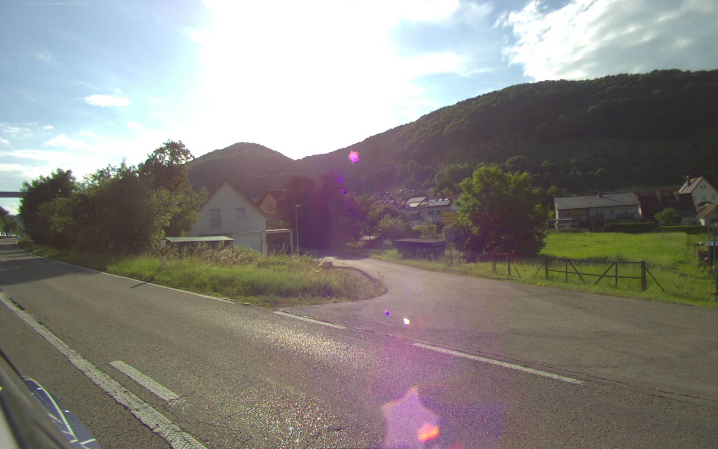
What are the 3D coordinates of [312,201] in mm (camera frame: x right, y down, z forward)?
(-5157, -2680, 47423)

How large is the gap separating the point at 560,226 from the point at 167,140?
232 feet

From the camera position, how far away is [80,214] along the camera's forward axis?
24.3m

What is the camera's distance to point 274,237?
3818 cm

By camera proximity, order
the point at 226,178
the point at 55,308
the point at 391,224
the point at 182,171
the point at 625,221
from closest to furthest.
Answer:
the point at 55,308, the point at 182,171, the point at 226,178, the point at 391,224, the point at 625,221

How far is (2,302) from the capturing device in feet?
25.6

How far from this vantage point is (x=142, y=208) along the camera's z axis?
19180 millimetres

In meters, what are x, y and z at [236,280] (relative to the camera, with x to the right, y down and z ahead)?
(-3.04, 1.44, 9.66)

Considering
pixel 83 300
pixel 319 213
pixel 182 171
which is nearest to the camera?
pixel 83 300

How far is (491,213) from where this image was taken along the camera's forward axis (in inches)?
1375

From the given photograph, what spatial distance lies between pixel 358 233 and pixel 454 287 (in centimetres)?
5505

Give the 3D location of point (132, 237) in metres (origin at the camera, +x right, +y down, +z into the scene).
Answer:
(-11.88, 0.77, 20.12)

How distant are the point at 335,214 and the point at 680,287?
36.8 m

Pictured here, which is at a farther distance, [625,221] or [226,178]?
[625,221]

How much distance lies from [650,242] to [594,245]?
6.30 meters

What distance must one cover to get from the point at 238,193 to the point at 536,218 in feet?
102

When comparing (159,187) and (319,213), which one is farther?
(319,213)

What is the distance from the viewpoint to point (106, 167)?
26.5m

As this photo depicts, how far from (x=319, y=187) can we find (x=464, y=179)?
1929cm

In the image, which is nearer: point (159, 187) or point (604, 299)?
point (604, 299)

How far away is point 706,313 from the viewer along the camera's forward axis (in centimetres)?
736

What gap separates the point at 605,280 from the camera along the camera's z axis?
46.6ft

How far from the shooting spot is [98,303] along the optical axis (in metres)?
7.44
